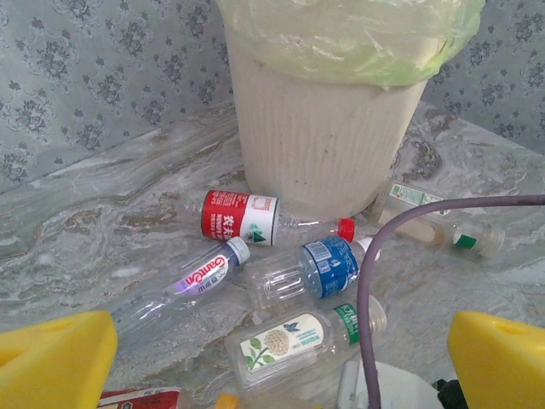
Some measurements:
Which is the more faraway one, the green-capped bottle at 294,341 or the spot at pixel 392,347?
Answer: spot at pixel 392,347
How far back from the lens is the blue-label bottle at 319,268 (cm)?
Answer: 36.0
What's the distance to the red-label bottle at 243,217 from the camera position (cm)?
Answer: 41.0
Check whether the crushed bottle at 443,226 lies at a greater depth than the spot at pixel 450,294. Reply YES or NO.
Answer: YES
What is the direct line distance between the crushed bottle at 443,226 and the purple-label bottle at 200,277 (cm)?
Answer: 34.0
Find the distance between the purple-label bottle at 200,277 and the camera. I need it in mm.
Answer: 359
